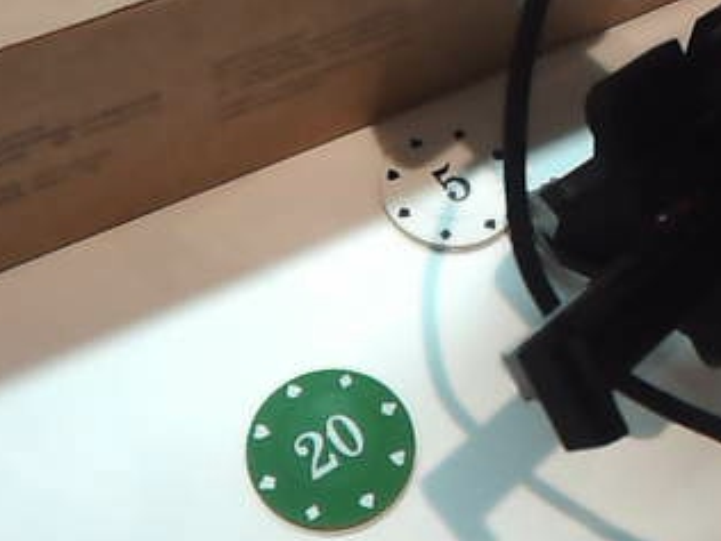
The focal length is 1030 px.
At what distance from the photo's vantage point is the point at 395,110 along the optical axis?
0.942 feet

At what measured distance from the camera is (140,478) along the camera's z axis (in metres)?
0.24

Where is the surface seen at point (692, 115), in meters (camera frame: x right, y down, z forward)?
(0.059, -0.028, 0.181)

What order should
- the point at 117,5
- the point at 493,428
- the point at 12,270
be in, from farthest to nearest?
the point at 12,270
the point at 493,428
the point at 117,5

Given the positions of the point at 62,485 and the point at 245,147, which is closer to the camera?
the point at 62,485

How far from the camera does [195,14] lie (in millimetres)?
228

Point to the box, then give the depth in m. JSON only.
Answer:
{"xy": [74, 35], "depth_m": 0.218}

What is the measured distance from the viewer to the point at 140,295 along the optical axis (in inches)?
10.28

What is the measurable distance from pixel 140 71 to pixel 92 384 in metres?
0.07

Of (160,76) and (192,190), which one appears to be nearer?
(160,76)

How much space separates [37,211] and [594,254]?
0.13m

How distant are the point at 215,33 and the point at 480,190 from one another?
82mm

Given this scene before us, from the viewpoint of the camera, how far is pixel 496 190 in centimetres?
27.6

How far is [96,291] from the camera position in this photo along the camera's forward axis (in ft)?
0.86

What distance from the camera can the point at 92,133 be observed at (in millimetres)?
241

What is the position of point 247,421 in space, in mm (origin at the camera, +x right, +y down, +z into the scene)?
(-26, 35, 244)

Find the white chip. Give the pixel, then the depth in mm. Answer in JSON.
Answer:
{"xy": [448, 186], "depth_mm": 277}

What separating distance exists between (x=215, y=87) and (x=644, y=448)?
0.433 ft

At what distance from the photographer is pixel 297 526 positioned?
0.760ft
